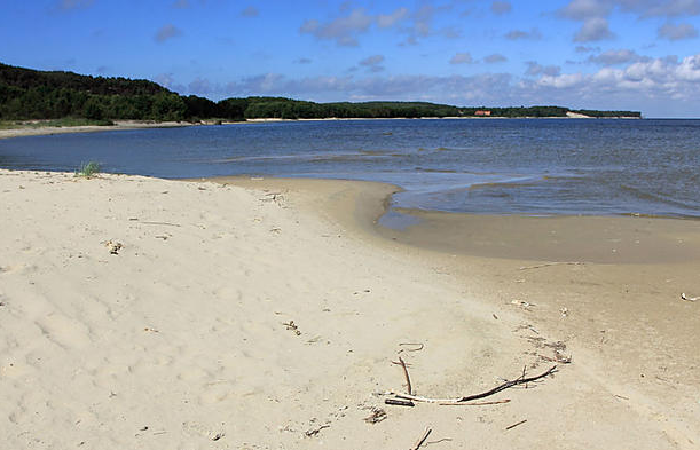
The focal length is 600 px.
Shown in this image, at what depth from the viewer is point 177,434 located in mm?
3457

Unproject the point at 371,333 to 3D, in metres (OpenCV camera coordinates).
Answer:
(0.19, 0.97, 5.25)

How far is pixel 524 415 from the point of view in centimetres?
385

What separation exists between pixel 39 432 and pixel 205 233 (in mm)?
5373

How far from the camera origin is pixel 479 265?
8.48m

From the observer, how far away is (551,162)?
27784mm

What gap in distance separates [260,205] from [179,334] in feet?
25.8

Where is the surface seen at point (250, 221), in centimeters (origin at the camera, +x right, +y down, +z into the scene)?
(-171, -5, 1031)

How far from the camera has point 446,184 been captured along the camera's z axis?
1910 centimetres

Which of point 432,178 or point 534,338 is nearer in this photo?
point 534,338

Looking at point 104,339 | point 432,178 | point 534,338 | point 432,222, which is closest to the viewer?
point 104,339

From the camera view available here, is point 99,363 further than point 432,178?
No

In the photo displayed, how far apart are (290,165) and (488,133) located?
4627cm

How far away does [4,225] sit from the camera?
7374mm

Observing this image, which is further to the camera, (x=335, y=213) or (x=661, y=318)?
(x=335, y=213)

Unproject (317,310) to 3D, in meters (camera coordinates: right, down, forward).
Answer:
(-0.31, 0.84, 5.78)

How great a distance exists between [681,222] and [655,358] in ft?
26.7

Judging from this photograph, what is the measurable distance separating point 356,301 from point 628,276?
390cm

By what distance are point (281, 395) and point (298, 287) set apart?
7.99 ft

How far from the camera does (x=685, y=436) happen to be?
3.60m

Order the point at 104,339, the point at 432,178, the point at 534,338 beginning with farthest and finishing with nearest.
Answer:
1. the point at 432,178
2. the point at 534,338
3. the point at 104,339

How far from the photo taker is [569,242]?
33.1 feet

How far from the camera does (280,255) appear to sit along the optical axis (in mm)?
7707
